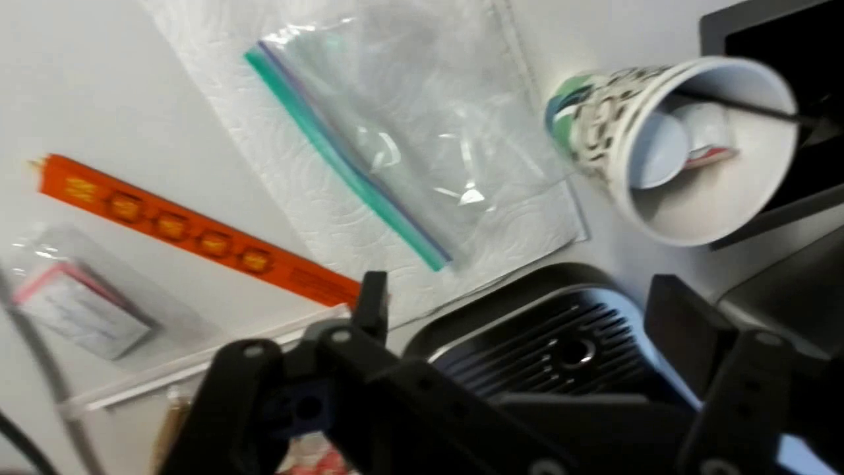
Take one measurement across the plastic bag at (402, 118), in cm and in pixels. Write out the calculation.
True span ~ 12.8 cm
Edge pixels: (335, 170), (498, 45)
Span in the image = sqrt((498 - 335)**2 + (170 - 45)**2) = 205 px
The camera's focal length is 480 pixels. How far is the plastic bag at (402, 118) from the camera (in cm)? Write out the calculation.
Depth = focal length * true span / span in the image = 480 * 12.8 / 205 = 30.0 cm
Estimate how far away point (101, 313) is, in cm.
31.8
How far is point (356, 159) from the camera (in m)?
0.304
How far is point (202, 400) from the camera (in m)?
0.092
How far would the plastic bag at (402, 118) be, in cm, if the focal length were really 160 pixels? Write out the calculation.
Depth = focal length * true span / span in the image = 160 * 12.8 / 205 = 10.0 cm
